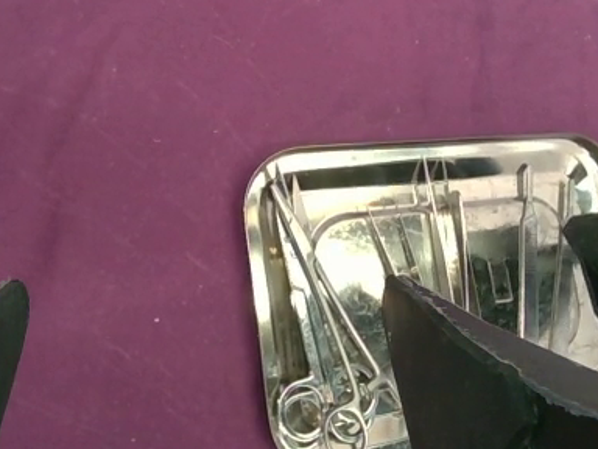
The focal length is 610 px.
Q: Distance of pixel (524, 187) from camera < 60 centimetres? Answer yes or no.
A: Yes.
Q: I'd like the distance from the camera to pixel (324, 2).
A: 34.7 centimetres.
Q: Quick check: how far is pixel (524, 187) from pixel (111, 187)?
A: 24.5 centimetres.
Q: Of pixel (511, 245) and pixel (111, 187), which one is farther from the camera?
A: Pixel (511, 245).
Q: quick q: pixel (273, 250) farther from cam than pixel (69, 388)? Answer yes or no.
A: Yes.
